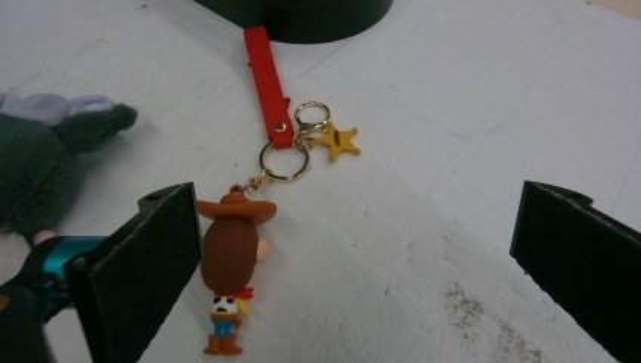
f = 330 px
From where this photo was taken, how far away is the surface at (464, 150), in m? The camera is 0.200m from the surface at (464, 150).
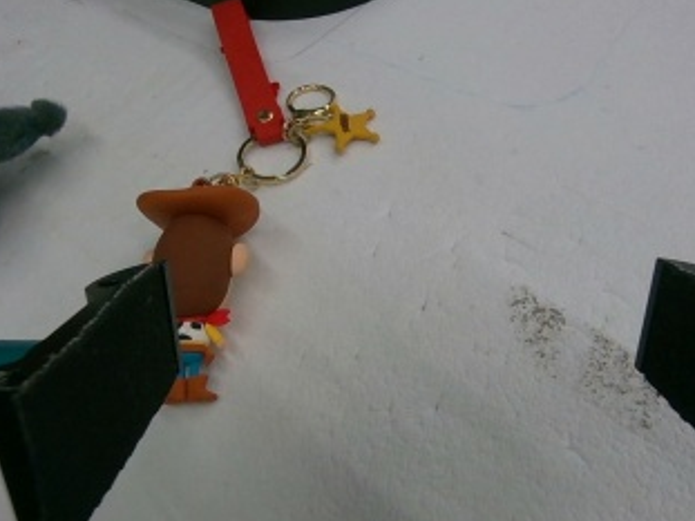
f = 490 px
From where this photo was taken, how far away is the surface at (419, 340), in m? The camera is 0.155m from the surface at (419, 340).
